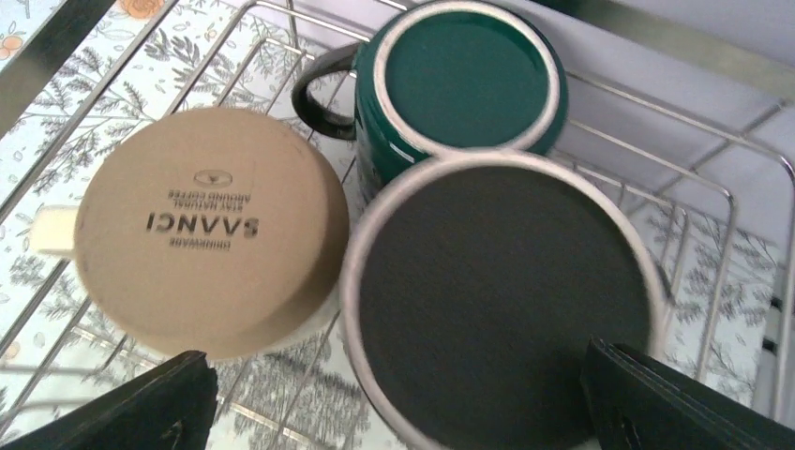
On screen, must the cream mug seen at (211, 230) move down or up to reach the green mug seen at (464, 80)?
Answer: up
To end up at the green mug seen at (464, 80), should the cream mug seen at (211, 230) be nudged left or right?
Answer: right
